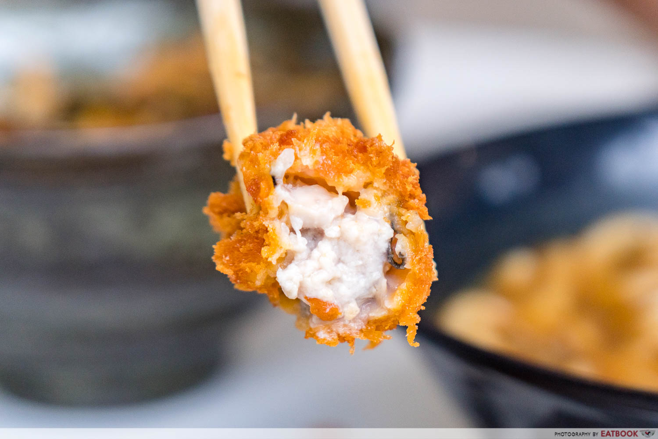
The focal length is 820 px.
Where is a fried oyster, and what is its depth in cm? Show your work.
Position in the image: (328, 230)
Endpoints: (245, 139), (417, 345)
Apparent size = sqrt((417 - 245)^2 + (345 - 139)^2) = 268 px
True size: about 4.3 cm
Depth = focal length * true size / apparent size = 820 * 4.3 / 268 = 13.2 cm
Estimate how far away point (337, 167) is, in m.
0.129
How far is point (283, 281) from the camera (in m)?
0.130
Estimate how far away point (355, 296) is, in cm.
13.4
